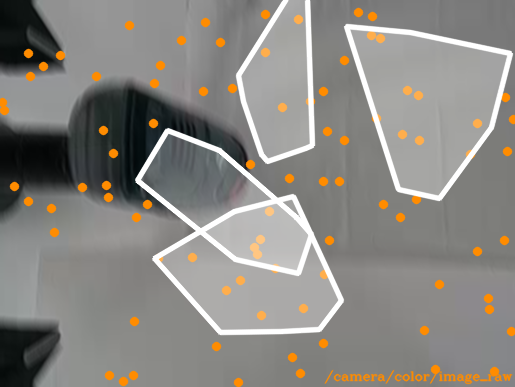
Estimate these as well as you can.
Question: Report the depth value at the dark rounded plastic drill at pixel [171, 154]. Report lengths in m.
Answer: 0.121

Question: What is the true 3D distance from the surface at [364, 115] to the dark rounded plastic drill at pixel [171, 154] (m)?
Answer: 0.846

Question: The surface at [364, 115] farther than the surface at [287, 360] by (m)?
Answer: 0.623

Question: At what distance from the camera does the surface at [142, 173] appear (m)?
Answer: 0.112

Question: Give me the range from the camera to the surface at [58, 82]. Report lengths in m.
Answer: 0.311

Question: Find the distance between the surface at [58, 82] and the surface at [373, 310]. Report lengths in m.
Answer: 0.339

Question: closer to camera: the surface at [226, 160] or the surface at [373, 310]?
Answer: surface at [226, 160]

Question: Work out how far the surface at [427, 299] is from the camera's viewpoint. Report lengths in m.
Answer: 0.275

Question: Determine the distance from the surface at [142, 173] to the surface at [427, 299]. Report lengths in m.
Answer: 0.250

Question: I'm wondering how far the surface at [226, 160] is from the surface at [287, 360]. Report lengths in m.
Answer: 0.185

